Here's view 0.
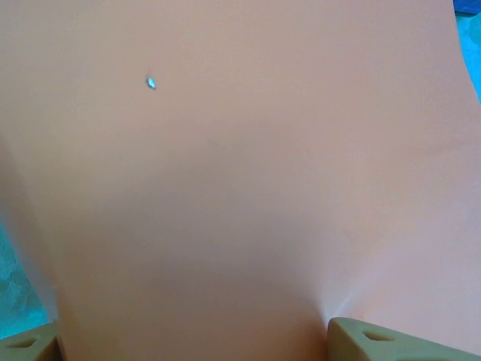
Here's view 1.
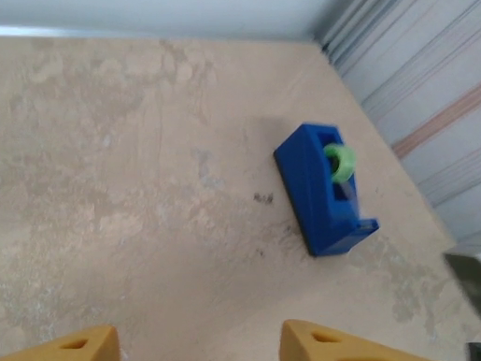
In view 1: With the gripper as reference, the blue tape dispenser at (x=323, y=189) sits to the right.
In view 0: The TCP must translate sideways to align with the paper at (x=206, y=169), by 3 millimeters right.
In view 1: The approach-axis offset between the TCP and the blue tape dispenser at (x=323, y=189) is 313 millimeters.
